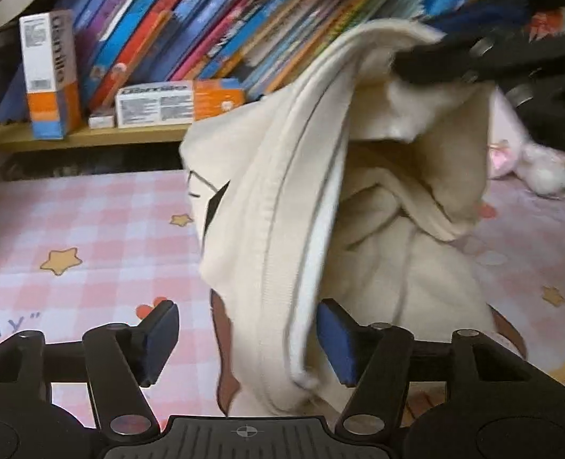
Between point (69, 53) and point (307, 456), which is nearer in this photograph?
point (307, 456)

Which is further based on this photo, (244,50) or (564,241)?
(244,50)

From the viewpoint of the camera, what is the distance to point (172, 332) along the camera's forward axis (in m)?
0.126

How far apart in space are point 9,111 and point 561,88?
54.8 cm

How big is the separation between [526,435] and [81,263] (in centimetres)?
29.4

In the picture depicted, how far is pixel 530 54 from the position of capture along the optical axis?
0.087 metres

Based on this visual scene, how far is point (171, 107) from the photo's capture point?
40.7 cm

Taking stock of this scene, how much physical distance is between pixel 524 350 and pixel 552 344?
2.8 centimetres

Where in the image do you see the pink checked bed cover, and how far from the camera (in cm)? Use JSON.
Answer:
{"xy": [77, 228], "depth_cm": 31.0}

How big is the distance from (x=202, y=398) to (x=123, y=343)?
4.47 inches

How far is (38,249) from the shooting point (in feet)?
0.926

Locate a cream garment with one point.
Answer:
(332, 195)

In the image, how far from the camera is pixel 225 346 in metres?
0.223

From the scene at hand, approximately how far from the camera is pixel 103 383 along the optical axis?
69 mm

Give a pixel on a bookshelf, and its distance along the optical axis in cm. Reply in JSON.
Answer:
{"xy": [193, 21], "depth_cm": 40.9}

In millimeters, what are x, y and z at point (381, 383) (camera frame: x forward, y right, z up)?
(76, 21, -32)

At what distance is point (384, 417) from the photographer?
0.064 metres

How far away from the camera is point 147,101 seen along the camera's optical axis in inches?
15.63

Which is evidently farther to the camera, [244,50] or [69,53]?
[244,50]

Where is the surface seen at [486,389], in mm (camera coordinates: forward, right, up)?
(67, 41, -32)
